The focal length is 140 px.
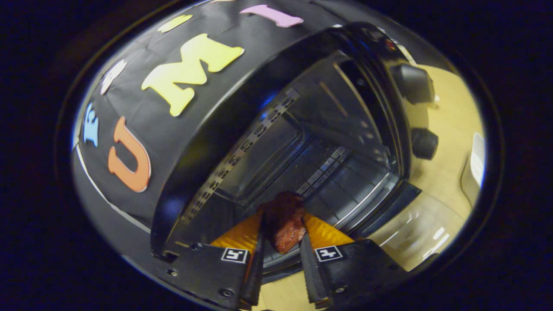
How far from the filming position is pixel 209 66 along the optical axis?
345 millimetres

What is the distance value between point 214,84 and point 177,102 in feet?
0.516

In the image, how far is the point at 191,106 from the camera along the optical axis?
0.381m

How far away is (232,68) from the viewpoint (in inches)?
14.65

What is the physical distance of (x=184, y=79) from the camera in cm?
33.5

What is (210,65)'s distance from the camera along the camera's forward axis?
1.128 ft

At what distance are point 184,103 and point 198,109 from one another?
75mm

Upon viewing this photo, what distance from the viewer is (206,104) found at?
0.395 metres

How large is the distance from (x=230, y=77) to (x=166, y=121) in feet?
0.979

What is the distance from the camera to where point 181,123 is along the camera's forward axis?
15.24 inches

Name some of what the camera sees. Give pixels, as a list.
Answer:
- glass door [406,235]
- smaller knob [424,143]
- larger knob [413,81]
- perforated strip [242,151]
- wire rack [345,190]

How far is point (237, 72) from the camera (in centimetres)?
38.3

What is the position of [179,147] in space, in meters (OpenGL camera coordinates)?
(-0.366, 0.042, -0.408)

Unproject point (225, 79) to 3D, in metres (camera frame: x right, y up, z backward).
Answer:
(-0.190, 0.310, -0.382)
